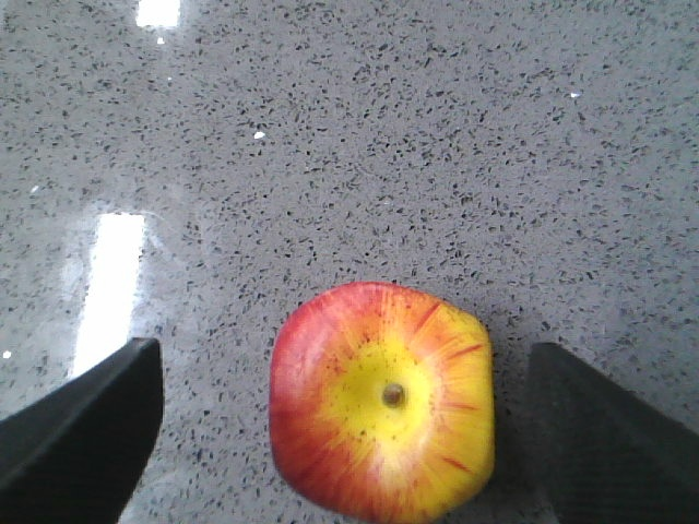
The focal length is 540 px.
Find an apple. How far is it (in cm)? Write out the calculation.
Pixel: (382, 419)
Edge pixels: (270, 402), (493, 402)
Span in pixels = 493 - 270 = 223 px
True span ≈ 5.9 cm
Depth = focal length * true span / span in pixels = 540 * 5.9 / 223 = 14.3 cm
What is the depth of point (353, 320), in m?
0.15
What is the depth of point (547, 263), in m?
0.21
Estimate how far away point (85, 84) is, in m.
0.25
